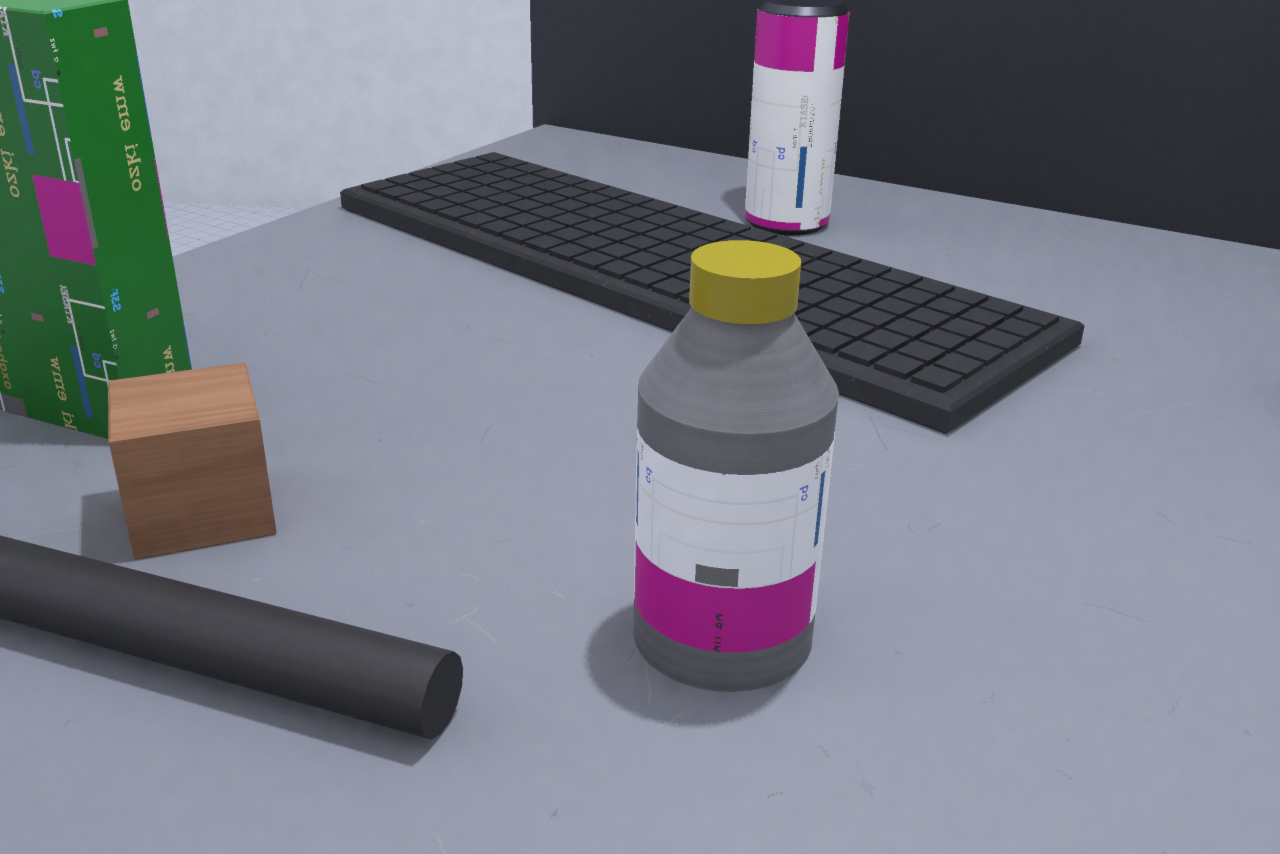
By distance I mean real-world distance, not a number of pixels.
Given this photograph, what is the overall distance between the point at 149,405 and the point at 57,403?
0.106 metres

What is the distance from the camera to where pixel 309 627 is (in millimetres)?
345

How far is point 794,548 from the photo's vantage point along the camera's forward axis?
344mm

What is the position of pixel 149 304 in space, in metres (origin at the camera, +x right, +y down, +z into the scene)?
(-0.197, -0.049, 0.480)

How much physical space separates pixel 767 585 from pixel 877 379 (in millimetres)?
203

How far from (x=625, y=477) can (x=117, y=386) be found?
7.47 inches

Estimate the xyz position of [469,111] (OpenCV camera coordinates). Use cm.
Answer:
(-42.1, -77.9, 295.8)

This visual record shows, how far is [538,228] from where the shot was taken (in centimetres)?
68.7

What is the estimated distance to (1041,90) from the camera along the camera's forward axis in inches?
30.05

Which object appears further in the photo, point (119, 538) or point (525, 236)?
point (525, 236)

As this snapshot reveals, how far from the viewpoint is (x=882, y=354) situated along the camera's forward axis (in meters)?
0.542

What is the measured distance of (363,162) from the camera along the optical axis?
305.2cm

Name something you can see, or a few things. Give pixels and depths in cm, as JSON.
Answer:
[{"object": "can", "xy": [795, 114], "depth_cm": 69.8}, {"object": "keyboard", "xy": [645, 270], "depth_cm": 63.0}]

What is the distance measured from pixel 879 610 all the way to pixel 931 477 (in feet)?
0.314

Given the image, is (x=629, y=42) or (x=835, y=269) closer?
(x=835, y=269)

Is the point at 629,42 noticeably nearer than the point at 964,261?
No

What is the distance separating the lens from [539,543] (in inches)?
16.96

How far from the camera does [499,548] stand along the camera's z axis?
42.7cm
